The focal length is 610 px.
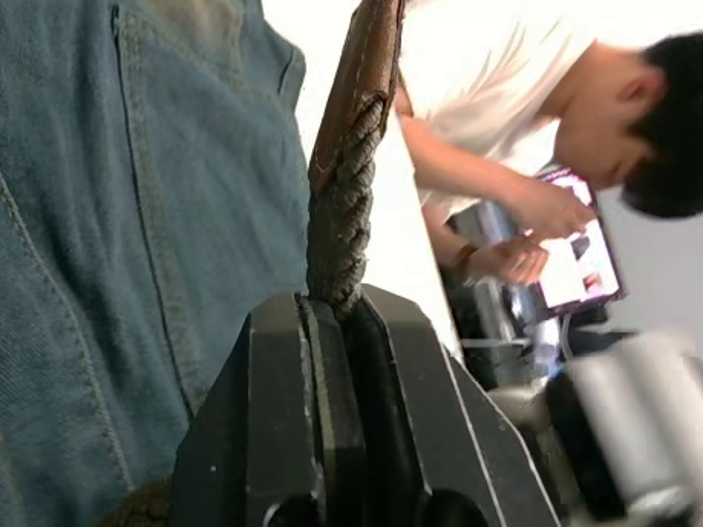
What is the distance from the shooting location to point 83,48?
0.764 feet

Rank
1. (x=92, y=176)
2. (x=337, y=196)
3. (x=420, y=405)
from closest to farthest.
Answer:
(x=420, y=405) < (x=337, y=196) < (x=92, y=176)

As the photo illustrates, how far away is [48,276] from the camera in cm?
17.8

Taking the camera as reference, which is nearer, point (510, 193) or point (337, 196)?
point (337, 196)

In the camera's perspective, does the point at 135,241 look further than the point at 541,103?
No

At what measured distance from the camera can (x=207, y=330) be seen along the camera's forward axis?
10.02 inches

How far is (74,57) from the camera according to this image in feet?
0.744

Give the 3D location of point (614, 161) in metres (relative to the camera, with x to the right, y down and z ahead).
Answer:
(0.408, -0.158, 0.972)

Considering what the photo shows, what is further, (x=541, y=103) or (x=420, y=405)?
(x=541, y=103)

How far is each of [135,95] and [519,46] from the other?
77.4 cm

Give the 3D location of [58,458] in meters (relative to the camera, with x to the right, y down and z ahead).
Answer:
(-0.082, 0.054, 0.160)

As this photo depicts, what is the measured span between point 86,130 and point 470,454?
208mm

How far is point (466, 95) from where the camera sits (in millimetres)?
928

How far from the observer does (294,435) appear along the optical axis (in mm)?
61

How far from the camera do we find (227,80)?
13.20 inches

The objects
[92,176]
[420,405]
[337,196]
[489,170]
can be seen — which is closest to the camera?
[420,405]

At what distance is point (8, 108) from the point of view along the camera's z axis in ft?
0.620

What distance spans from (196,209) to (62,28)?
0.306 feet

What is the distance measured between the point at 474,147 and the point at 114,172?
83.8 cm

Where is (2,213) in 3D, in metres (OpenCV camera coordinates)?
(-0.104, -0.015, 0.171)

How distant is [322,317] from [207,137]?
24.6 cm

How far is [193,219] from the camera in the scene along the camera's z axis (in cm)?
27.5

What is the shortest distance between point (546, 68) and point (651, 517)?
0.882 m
